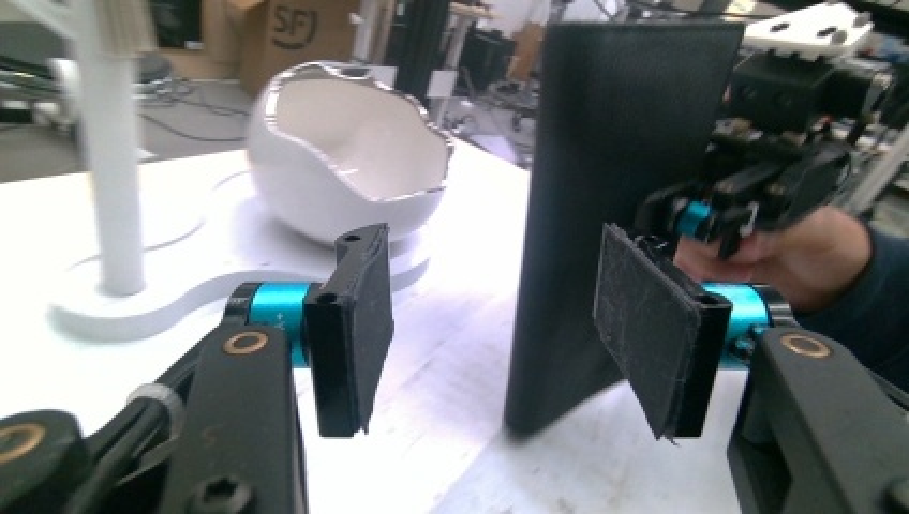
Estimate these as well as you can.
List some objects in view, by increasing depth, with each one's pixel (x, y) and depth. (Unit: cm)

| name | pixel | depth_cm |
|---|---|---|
| white stand | [106, 91] | 18.3 |
| white bowl | [333, 150] | 35.9 |
| brown cardboard box | [277, 35] | 218.0 |

